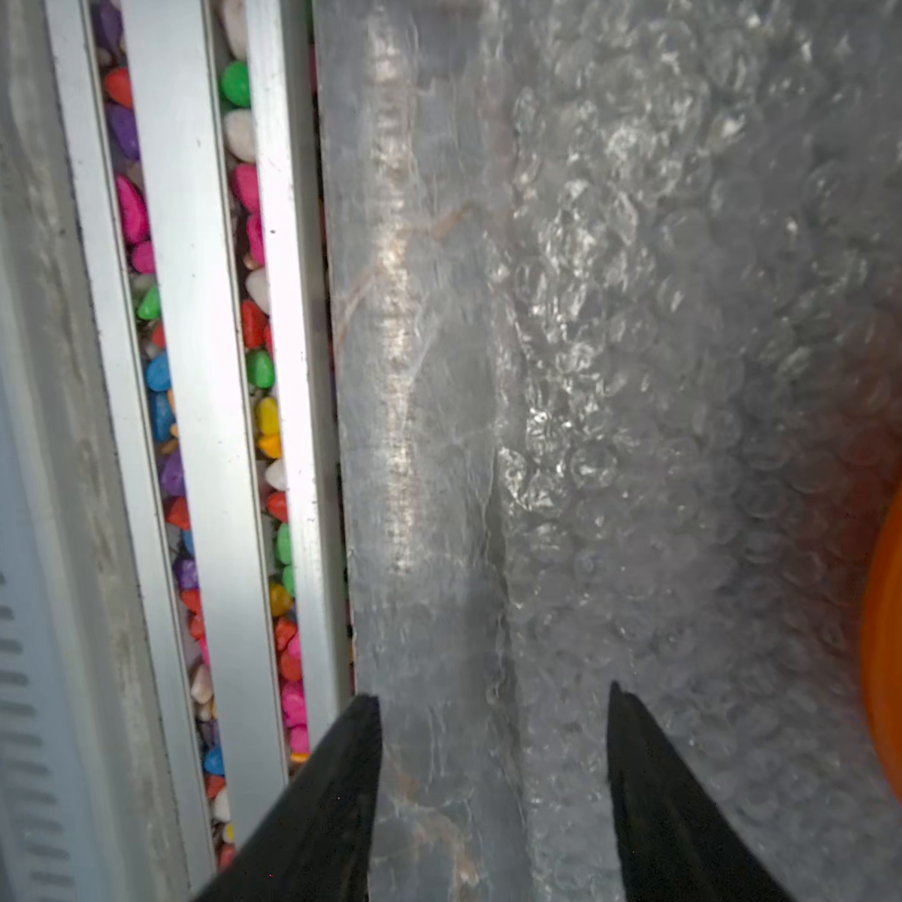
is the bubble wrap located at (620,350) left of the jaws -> no
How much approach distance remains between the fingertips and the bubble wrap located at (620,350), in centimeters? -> 4.5
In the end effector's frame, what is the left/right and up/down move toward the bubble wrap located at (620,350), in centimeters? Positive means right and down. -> (3.0, -5.5)
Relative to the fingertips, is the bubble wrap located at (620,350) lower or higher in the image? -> higher
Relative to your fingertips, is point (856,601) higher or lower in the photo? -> higher
